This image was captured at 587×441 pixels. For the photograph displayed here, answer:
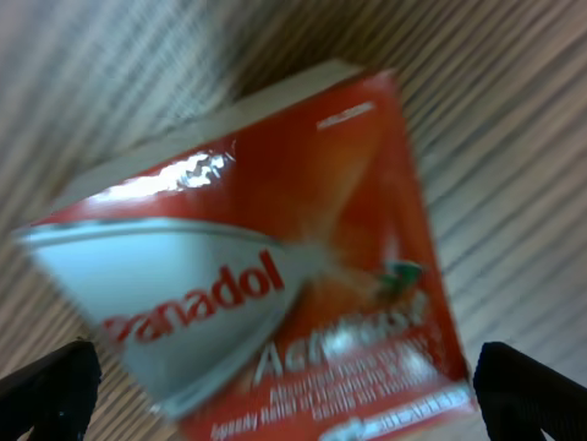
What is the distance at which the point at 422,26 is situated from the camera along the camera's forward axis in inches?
3.51

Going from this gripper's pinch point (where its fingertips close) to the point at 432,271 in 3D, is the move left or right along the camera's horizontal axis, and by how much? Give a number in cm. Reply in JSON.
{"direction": "right", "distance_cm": 3.0}

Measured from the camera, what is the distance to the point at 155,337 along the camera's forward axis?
0.078 metres

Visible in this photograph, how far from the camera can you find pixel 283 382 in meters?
0.084

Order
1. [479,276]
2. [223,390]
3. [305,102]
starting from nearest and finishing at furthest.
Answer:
[305,102], [223,390], [479,276]

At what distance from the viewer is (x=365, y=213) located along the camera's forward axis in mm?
71

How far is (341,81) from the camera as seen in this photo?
0.066 metres

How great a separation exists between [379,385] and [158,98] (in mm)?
81

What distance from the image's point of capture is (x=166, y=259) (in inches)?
2.84

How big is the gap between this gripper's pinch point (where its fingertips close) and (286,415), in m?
0.011

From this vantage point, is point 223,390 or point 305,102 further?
point 223,390

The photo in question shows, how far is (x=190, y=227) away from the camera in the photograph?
70mm

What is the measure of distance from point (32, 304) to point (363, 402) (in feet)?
0.303

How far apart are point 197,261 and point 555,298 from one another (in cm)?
11.4

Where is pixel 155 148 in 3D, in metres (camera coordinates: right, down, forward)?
(-0.029, -0.015, 0.084)

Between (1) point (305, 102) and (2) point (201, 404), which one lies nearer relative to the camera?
(1) point (305, 102)

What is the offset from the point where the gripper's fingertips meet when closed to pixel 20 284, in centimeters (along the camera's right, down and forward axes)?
(-7.1, -1.7, 1.0)

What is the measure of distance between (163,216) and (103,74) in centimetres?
4.1

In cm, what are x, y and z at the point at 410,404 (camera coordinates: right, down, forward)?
(2.6, 4.1, 8.9)

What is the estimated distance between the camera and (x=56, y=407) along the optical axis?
0.080 m

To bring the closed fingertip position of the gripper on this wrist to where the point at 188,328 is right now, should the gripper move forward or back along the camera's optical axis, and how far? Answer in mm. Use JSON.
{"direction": "back", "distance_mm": 17}

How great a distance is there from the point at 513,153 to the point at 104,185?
98 millimetres

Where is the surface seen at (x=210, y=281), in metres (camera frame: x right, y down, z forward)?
(-0.016, 0.011, 0.074)

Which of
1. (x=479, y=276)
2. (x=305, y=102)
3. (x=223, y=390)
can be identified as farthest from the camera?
(x=479, y=276)

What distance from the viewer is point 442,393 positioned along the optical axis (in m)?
0.089

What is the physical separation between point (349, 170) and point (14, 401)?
7.0cm
